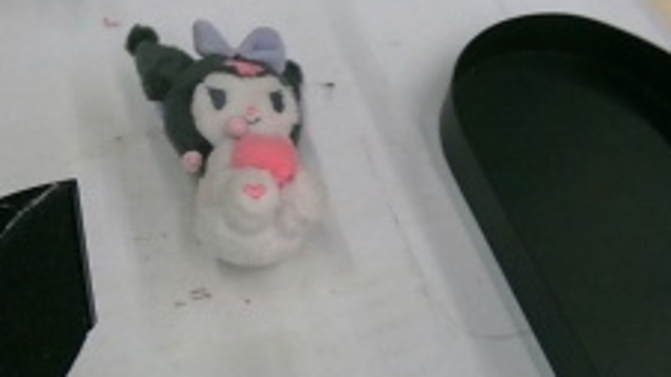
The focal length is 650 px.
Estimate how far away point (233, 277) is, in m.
0.290
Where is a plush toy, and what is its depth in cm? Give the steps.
Pixel: (230, 93)
Edge pixels: (182, 153), (302, 109)
Apparent size = sqrt((302 - 182)^2 + (153 - 109)^2) = 128 px
Actual size ≈ 5.8 cm
Depth = focal length * actual size / apparent size = 650 * 5.8 / 128 = 29.5 cm
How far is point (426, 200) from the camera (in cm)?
32.6
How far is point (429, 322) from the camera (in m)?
0.286
